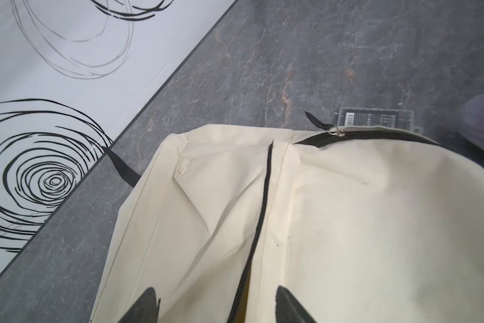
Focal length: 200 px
If you scatter-plot the objects' pixel coordinates on matplotlib's default y-up axes without inverting them, which of the black strap @ x=130, y=177 or the main zipper @ x=243, y=279 is plotted higher? -> the main zipper
If the picture were gradually cropped from its left side, which of the black strap @ x=130, y=177 or the main zipper @ x=243, y=279 would survive longer? -> the main zipper
A guess about which side of the black strap @ x=130, y=177 the main zipper @ x=243, y=279 is on turned out incorrect. Which side was guessed, left or right? -> left
A caption banner slides in from one edge of the photo. From which edge, top or bottom, must it come to cover the main zipper @ x=243, y=279 before the black strap @ x=130, y=177? -> bottom
